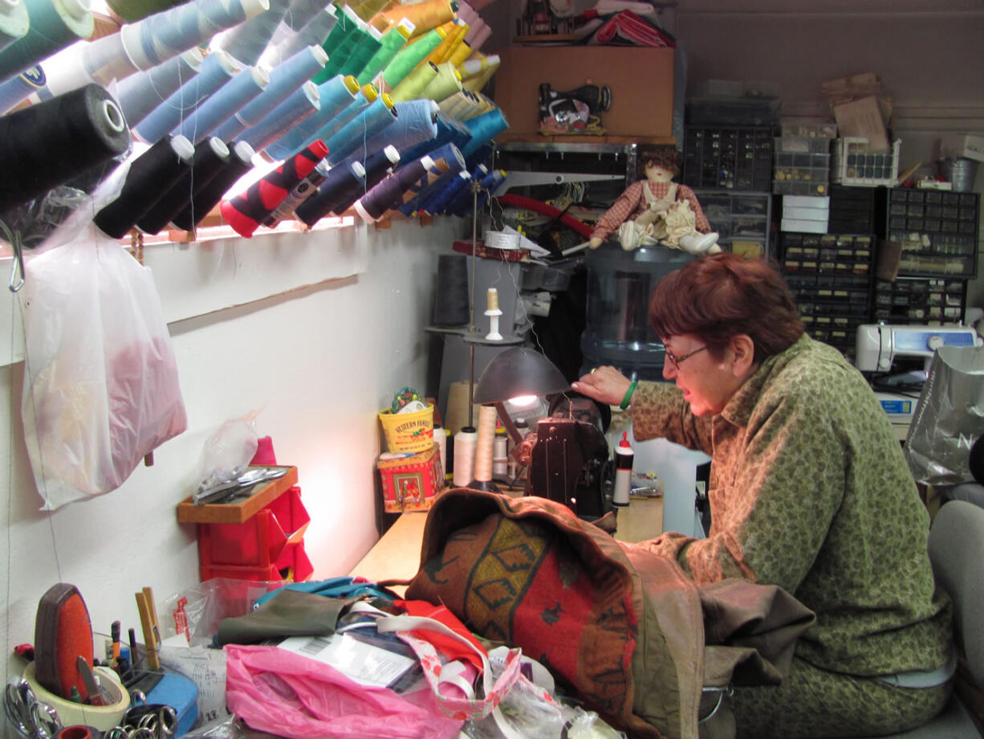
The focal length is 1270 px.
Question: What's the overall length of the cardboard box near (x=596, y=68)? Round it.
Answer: ~0.4 meters.

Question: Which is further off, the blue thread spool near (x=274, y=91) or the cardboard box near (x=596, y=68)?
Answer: The cardboard box.

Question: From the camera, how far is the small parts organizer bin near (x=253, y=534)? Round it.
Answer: ~1.6 meters.

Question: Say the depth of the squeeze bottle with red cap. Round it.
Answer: ~2.3 meters.

